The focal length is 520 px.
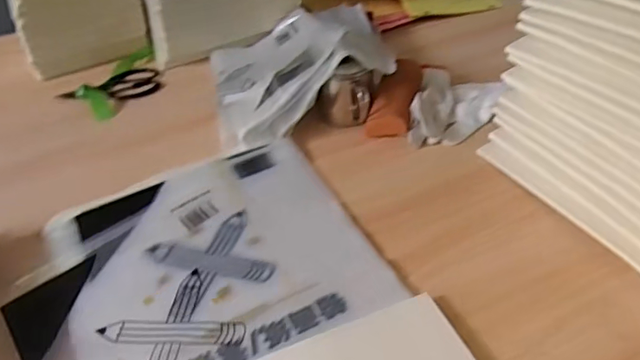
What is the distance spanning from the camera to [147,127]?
2.698 feet

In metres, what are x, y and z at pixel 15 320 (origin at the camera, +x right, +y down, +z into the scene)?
(-0.318, 0.147, 0.545)

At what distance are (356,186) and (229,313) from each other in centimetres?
24.0

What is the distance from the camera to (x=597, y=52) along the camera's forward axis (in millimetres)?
523

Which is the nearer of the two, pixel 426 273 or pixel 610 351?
pixel 610 351

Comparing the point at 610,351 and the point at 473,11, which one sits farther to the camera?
the point at 473,11

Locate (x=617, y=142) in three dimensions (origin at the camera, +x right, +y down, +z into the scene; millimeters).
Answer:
(305, -38, 536)

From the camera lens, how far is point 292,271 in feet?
1.893

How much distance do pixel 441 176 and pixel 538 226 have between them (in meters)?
0.144

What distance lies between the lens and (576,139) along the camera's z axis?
0.581 metres

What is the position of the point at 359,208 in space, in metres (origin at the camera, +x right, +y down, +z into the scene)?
(0.050, 0.036, 0.650)

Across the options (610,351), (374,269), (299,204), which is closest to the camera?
(610,351)

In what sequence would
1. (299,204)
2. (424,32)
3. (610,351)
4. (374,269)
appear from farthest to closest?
(424,32)
(299,204)
(374,269)
(610,351)

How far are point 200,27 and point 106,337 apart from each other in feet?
1.973

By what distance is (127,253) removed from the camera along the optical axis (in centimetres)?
61.2

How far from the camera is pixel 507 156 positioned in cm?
67.8

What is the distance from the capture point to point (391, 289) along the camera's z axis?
541 millimetres

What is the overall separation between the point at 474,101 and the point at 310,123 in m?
0.248

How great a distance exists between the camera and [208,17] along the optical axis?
37.07 inches

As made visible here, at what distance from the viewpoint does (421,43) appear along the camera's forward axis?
0.984 m

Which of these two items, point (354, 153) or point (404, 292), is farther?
point (354, 153)

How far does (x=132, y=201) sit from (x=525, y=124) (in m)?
0.503

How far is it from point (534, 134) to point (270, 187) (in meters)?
0.333
